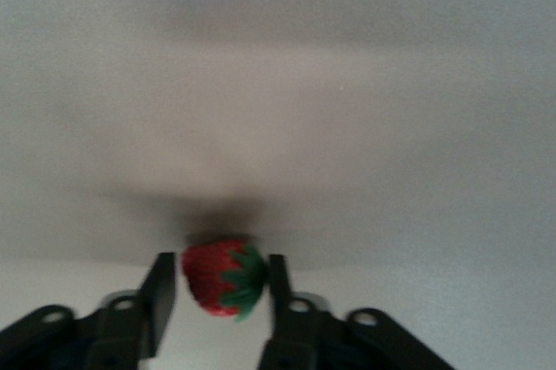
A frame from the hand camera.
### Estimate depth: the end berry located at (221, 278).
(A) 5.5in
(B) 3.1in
A

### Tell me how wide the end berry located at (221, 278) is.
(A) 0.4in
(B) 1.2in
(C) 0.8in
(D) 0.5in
B

